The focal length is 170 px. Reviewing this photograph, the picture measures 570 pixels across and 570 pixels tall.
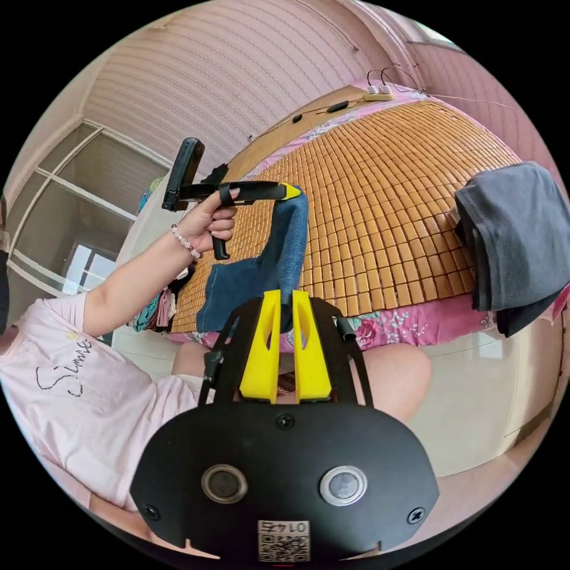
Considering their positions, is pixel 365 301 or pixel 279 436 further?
pixel 365 301

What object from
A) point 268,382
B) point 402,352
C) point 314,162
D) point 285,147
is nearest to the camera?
point 268,382

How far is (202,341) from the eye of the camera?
69.0 centimetres

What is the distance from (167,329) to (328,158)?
134.1 centimetres

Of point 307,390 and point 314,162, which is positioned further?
point 314,162

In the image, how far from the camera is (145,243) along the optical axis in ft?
3.94

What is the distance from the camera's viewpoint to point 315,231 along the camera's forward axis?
419 millimetres

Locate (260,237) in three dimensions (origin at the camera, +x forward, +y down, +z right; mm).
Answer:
(582, -193, -94)

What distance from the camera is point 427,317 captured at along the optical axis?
0.22 metres

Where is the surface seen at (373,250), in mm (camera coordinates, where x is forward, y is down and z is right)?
(307, -82, 178)

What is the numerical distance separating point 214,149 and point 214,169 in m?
0.24

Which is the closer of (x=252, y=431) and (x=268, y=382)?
(x=252, y=431)

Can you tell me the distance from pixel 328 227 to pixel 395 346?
31.0 cm

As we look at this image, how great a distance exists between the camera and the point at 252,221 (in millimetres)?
665

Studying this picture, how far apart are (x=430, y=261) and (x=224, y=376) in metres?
0.34

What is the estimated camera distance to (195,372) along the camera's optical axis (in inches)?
18.93

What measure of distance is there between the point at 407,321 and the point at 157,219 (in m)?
1.99

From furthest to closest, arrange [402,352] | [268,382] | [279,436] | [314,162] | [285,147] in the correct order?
[285,147]
[314,162]
[402,352]
[268,382]
[279,436]

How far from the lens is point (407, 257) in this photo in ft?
0.85

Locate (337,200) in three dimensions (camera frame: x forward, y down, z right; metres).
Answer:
(0.405, -0.248, 0.140)

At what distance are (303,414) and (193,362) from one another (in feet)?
2.09

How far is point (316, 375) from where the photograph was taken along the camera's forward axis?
0.06 metres

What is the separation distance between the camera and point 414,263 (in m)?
0.25
